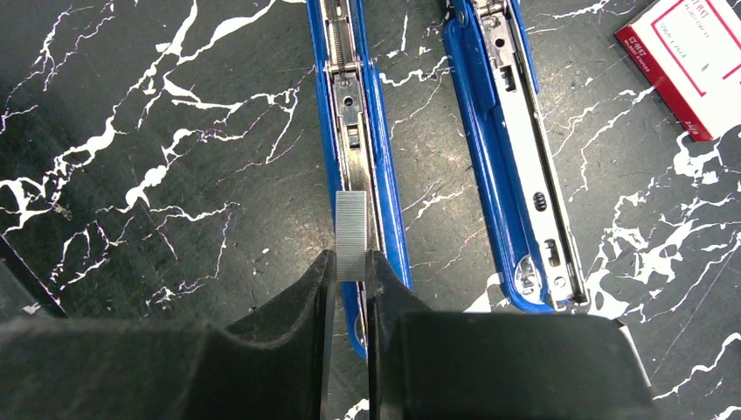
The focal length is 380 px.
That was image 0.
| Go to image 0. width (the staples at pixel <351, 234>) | 0.012 m. |
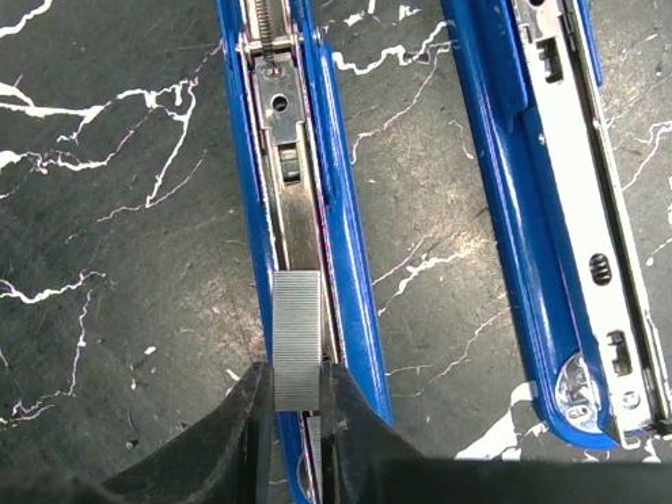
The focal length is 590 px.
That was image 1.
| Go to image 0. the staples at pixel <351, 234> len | 0.035 m. |
